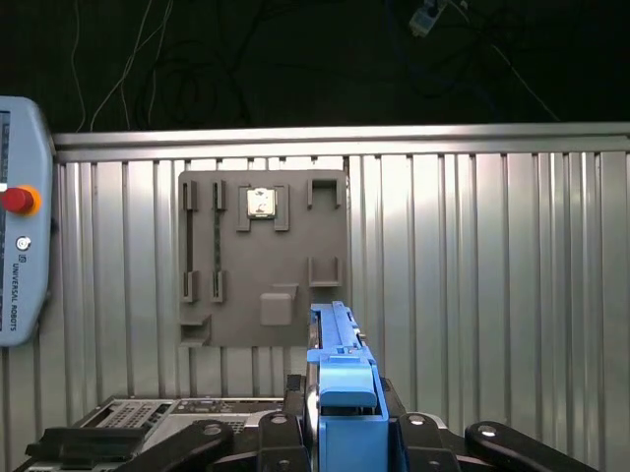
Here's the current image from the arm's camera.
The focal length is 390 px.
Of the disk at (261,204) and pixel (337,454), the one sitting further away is the disk at (261,204).
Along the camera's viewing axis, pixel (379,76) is 1322 millimetres out.
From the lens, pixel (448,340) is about 490 millimetres away.
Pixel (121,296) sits 491 millimetres from the camera.
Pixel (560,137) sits 491 millimetres from the camera.
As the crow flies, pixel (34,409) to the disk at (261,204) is 392 millimetres.
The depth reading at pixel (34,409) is 491 millimetres.
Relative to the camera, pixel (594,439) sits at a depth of 490 millimetres.
